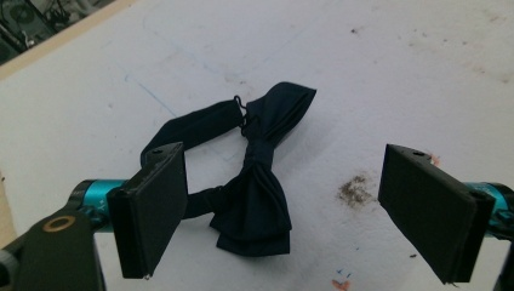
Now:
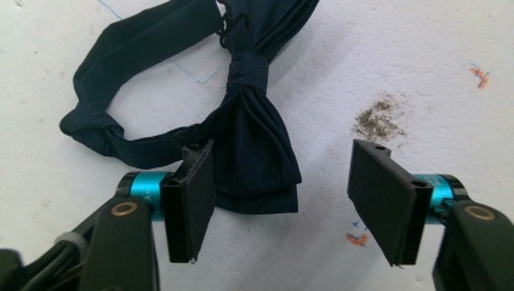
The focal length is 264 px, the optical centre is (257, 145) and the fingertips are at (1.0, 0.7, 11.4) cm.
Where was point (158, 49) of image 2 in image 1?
[198, 136]
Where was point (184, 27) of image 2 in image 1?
[218, 122]
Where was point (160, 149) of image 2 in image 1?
[196, 203]
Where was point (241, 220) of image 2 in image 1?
[249, 263]
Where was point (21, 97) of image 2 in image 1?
[100, 166]
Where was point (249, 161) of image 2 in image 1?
[256, 216]
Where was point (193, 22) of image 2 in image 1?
[223, 119]
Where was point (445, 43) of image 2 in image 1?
[405, 134]
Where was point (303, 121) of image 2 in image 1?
[299, 190]
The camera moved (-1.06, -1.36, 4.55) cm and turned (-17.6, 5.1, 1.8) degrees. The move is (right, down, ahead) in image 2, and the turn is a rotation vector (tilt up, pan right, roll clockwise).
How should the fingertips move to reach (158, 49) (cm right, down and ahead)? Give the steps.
In image 1: (198, 136)
Lens distortion: small
Without the rotation = (198, 136) rotated by (17.6, -5.1, -1.8) degrees = (167, 52)
Parallax in x = 167 - 158 = 9 px, too small to triangulate
Depth by eye ≈ 13.2 cm
Right of the camera = (x - centre x) × depth / focal length = (158 - 257) × 13.2 / 264 = -5.0 cm
Down from the camera = (y - centre y) × depth / focal length = (49 - 145) × 13.2 / 264 = -4.8 cm
From the fingertips = (right, down, depth) - fingertips = (-5.0, -4.8, 13.2) - (1.0, 0.7, 11.4) = (-6.0, -5.5, 1.8) cm
If I closed now, would that point be between the fingertips? no
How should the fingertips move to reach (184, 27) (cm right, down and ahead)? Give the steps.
In image 1: (218, 122)
Lens distortion: small
Without the rotation = (218, 122) rotated by (17.6, -5.1, -1.8) degrees = (187, 36)
Parallax in y = 36 - 27 = 9 px, too small to triangulate
Depth by eye ≈ 12.7 cm
Right of the camera = (x - centre x) × depth / focal length = (184 - 257) × 12.7 / 264 = -3.5 cm
Down from the camera = (y - centre y) × depth / focal length = (27 - 145) × 12.7 / 264 = -5.7 cm
From the fingertips = (right, down, depth) - fingertips = (-3.5, -5.7, 12.7) - (1.0, 0.7, 11.4) = (-4.5, -6.4, 1.3) cm
If I closed now, would that point be between the fingertips? no
